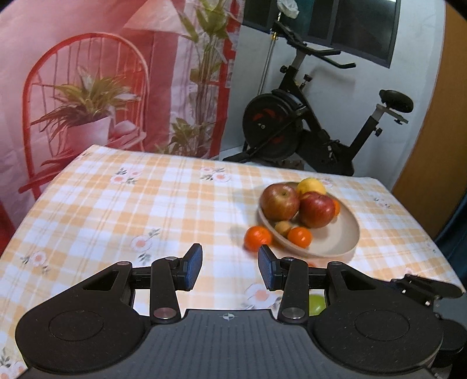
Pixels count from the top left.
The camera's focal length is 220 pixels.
the red apple at x=279, y=201 grasp width = 65 mm
closer to camera (the yellow lemon at x=310, y=184 vs the exercise bike) = the yellow lemon
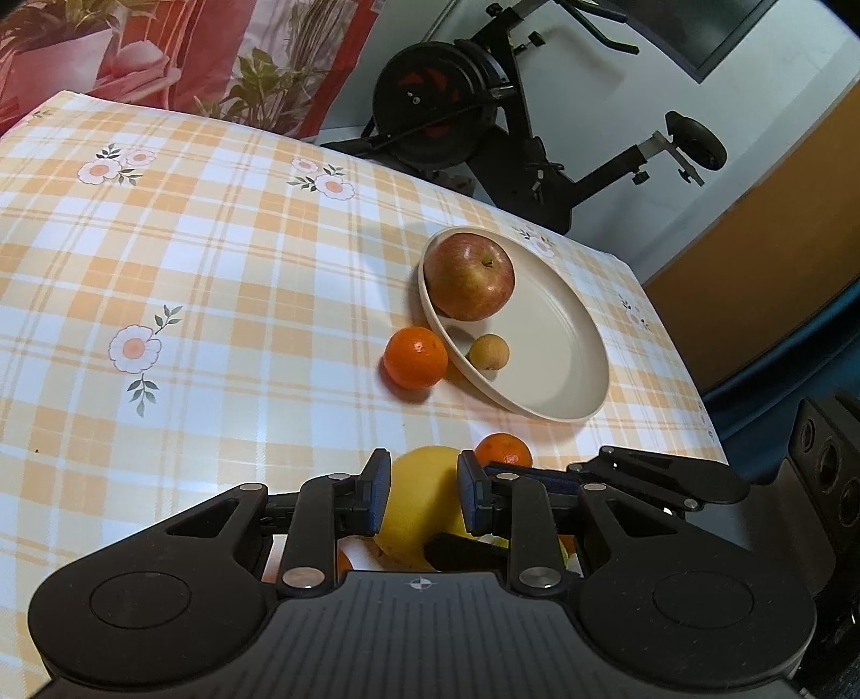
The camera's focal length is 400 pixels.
the small yellow-brown fruit at x=488, y=352 grasp width = 29 mm
closer to camera (the beige plate vs the small yellow-brown fruit at x=488, y=352) = the small yellow-brown fruit
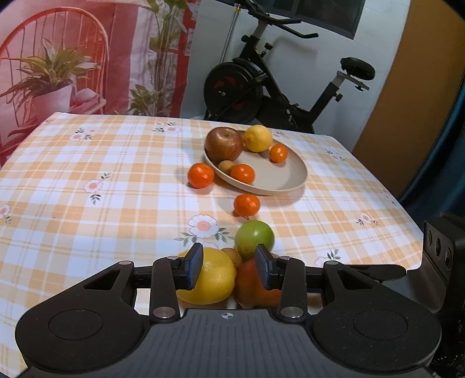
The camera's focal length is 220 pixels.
the lemon at x=257, y=138 grasp width = 55 mm
closer to camera (the exercise bike at x=234, y=97 vs the lemon at x=257, y=138) = the lemon
